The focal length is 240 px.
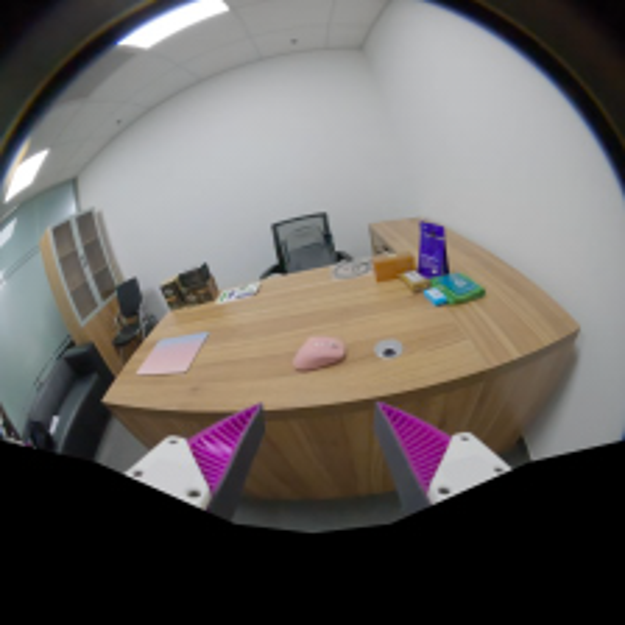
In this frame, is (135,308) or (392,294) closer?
(392,294)

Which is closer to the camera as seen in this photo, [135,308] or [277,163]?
[277,163]

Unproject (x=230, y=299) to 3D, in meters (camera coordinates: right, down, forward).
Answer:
(-0.360, -0.053, 1.022)

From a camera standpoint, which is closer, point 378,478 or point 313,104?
point 378,478

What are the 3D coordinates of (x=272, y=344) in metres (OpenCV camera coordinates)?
(-0.113, 0.090, 0.664)

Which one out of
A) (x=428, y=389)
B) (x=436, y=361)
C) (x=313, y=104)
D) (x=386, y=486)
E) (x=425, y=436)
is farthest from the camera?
(x=313, y=104)

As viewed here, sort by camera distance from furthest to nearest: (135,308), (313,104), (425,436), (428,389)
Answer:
(135,308), (313,104), (428,389), (425,436)

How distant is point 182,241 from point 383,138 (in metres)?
2.140

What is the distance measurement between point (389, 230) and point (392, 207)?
2.229 feet

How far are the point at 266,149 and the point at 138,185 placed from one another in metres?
1.455

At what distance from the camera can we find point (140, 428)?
60.0cm

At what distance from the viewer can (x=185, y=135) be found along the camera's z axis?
159.5 cm

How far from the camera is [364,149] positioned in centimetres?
172.8

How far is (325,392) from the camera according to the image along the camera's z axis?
0.478m

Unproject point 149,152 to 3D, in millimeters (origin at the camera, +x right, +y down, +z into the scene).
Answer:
(-1686, -1647, 1621)

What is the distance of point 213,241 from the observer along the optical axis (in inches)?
84.26

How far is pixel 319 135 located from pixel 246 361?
6.447 feet

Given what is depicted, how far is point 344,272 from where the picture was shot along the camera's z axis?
3.290ft

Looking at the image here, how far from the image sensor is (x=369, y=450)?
1.874 feet

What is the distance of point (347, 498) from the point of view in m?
0.843

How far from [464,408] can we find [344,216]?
189.2 cm

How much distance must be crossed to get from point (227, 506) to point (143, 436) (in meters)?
0.900

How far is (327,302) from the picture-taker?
31.41 inches
